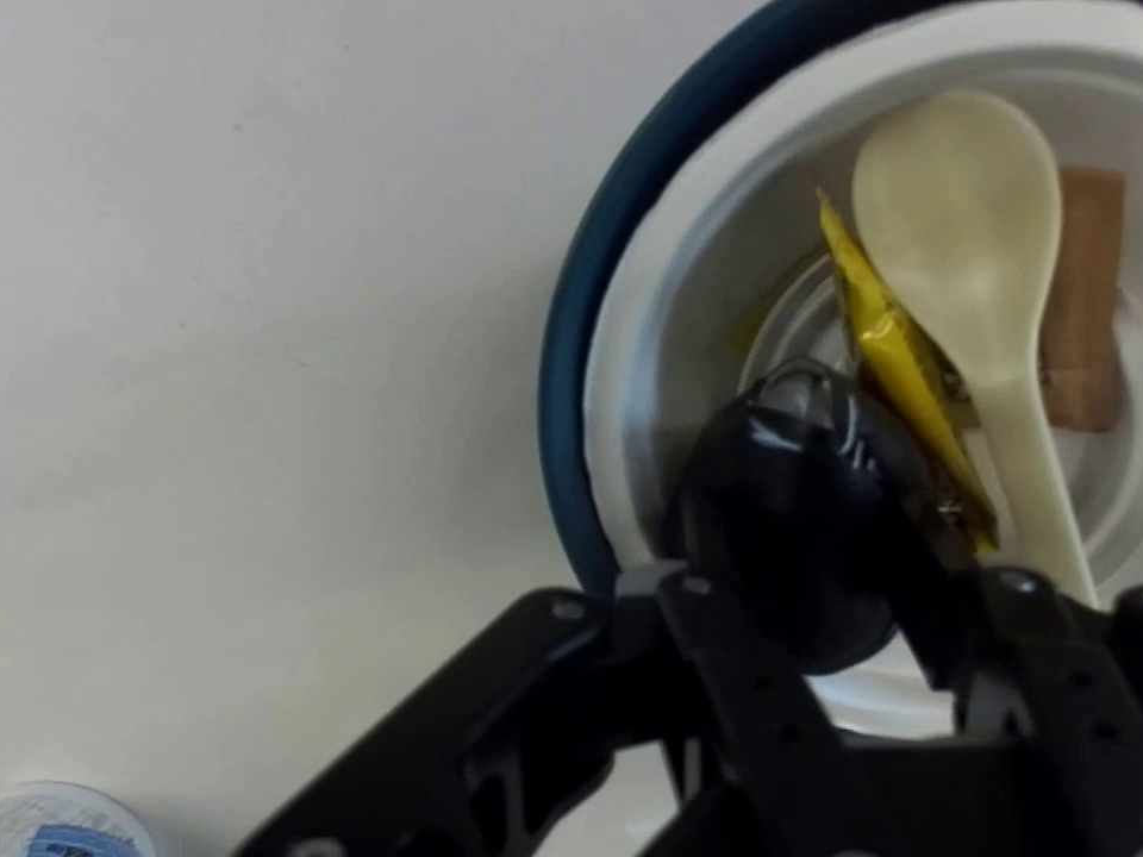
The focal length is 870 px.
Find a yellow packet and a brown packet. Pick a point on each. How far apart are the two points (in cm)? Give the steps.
Yellow packet: pixel (889, 341), depth ~ 17.8 cm
Brown packet: pixel (1085, 299), depth ~ 17.5 cm
Offset across the image ~ 3.9 cm
Depth offset = 17.8 - 17.5 = 0.3 cm
Distance = sqrt(offset across the image**2 + depth offset**2) = sqrt(3.9**2 + 0.3**2) = 3.9 cm
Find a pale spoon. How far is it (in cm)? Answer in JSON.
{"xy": [960, 202], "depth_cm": 16.4}
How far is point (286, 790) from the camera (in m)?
0.295
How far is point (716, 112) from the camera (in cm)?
14.9
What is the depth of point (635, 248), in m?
0.157
